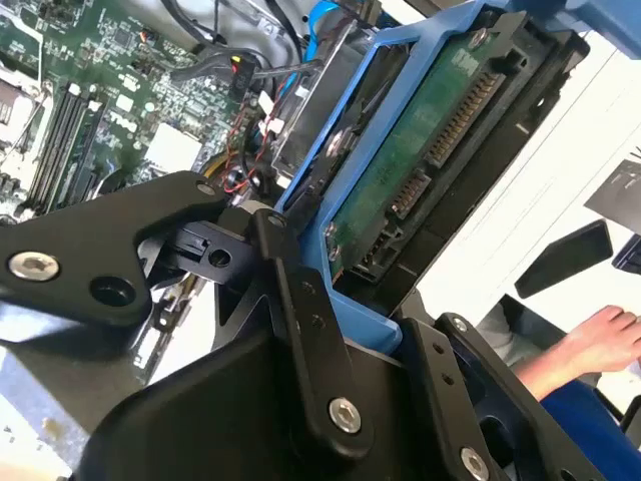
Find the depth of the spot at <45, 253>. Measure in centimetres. That's 6.7cm.
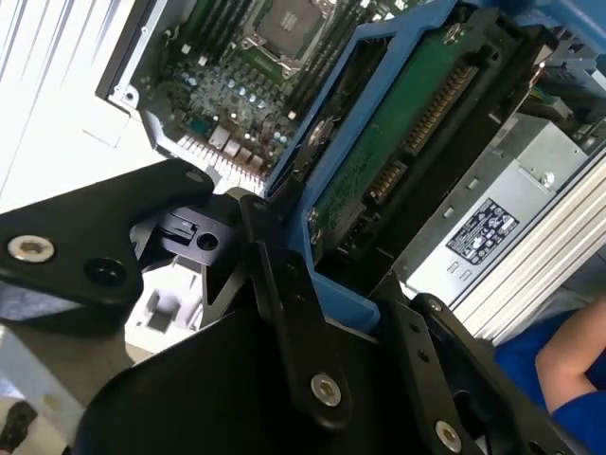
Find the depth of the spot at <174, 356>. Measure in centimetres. That's 6.8cm.
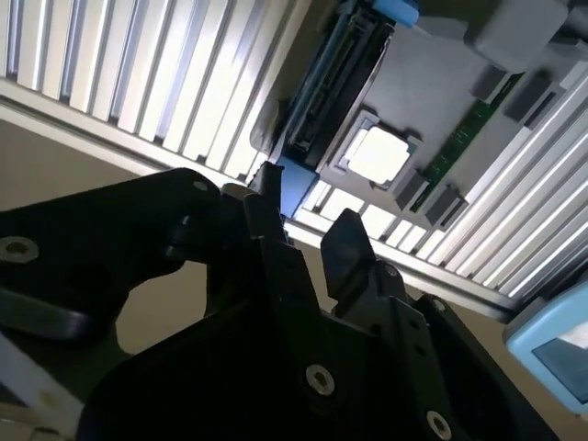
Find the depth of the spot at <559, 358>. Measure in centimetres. That's 42.0cm.
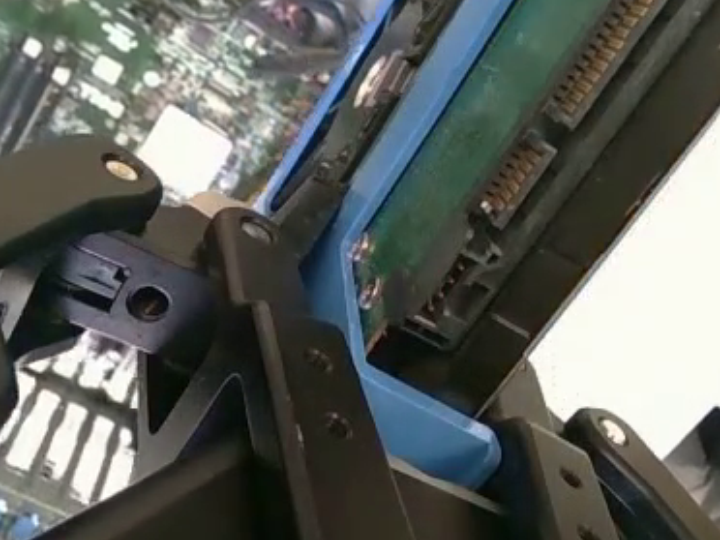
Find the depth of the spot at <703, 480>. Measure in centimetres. That's 109.6cm.
